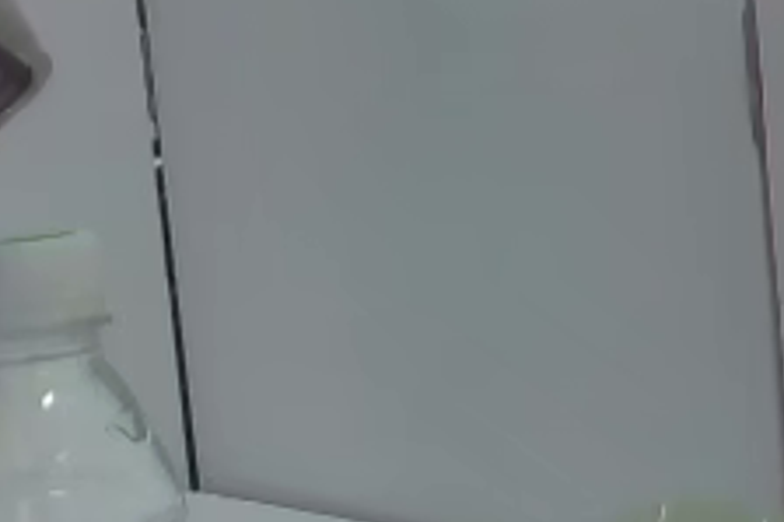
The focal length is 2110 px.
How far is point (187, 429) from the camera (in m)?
1.045
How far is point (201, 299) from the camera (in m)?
1.020
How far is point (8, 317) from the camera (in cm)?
43.1
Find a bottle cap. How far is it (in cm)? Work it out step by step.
Position in the image: (15, 289)
Endpoints: (21, 238), (33, 335)
Apparent span = √((33 − 21)² + (335 − 238)²) = 98 px
Actual span ≈ 2.0 cm
Distance from the camera = focal length × actual span / apparent span = 2110 × 2.0 / 98 = 43.1 cm
